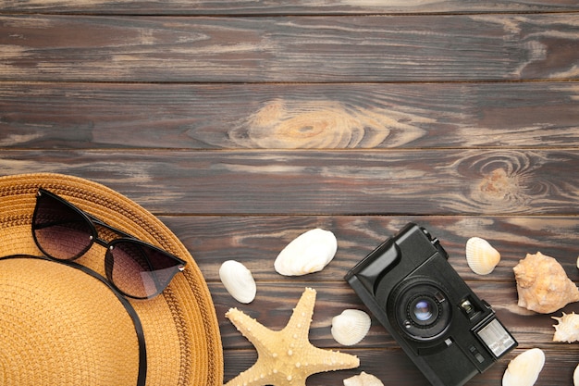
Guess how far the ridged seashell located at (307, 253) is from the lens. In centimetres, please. 75.0 cm.
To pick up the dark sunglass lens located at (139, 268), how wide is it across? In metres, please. 0.060 m.
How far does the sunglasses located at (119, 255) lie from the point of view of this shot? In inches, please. 27.0 in.
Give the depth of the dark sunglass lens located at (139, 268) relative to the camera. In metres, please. 0.691 m.
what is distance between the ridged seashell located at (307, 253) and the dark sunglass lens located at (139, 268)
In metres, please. 0.159 m.
